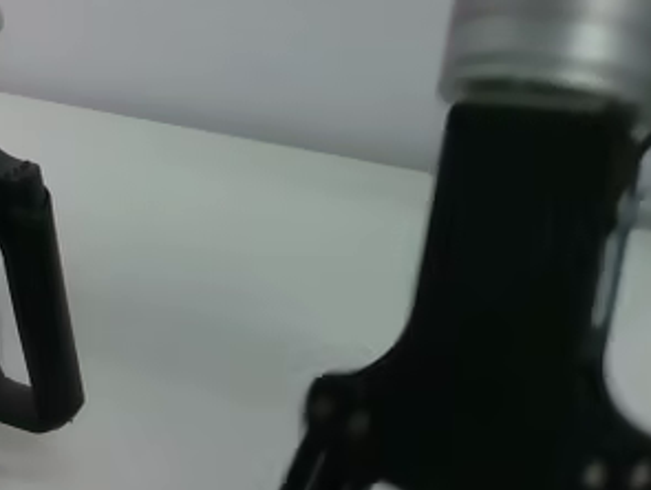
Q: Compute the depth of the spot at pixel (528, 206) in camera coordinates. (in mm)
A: 286
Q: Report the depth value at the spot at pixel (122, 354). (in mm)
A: 554
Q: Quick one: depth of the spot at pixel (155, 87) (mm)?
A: 848
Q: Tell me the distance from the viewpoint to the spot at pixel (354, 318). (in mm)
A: 613
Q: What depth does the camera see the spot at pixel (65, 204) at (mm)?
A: 698
